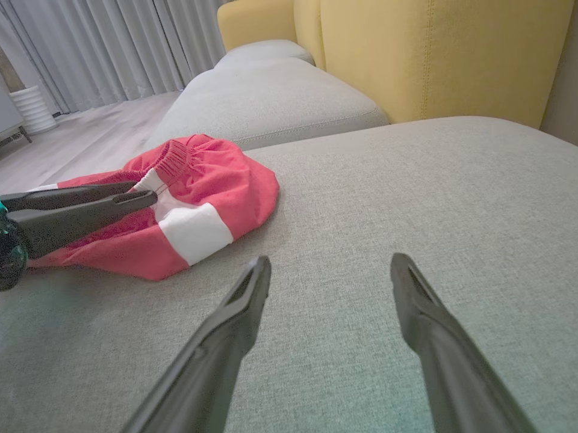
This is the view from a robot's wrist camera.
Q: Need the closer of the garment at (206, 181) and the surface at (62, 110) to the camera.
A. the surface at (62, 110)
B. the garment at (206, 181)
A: B. the garment at (206, 181)
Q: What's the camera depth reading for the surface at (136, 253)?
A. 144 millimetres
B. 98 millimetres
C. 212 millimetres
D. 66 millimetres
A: C. 212 millimetres
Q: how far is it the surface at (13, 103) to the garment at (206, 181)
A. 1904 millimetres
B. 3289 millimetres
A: B. 3289 millimetres
